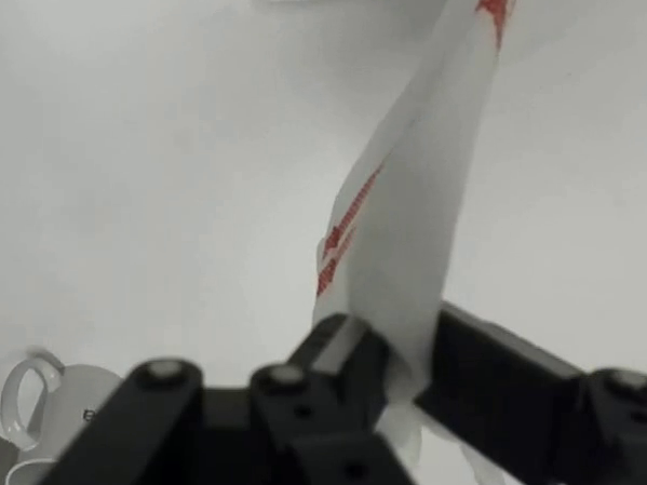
Camera-to-pixel (x=592, y=481) range?
[A] 15 cm
[B] 10 cm
Answer: [B]
Estimate how far from the lens pixel (x=408, y=55) is.
[A] 47 cm
[B] 17 cm
[C] 79 cm
[D] 28 cm
Answer: [A]
Order pixel (x=600, y=391) and pixel (x=238, y=361) by distance to the camera: which is closest?
[A] pixel (x=600, y=391)
[B] pixel (x=238, y=361)
Answer: [A]
Estimate depth: pixel (x=299, y=294).
[A] 58 cm
[B] 38 cm
[C] 24 cm
[D] 89 cm
Answer: [A]
Guess how far pixel (x=608, y=153) is from the lens.
[A] 51 cm
[B] 24 cm
Answer: [A]
I'd like the distance from the camera to pixel (x=132, y=151).
[A] 95 cm
[B] 51 cm
Answer: [B]
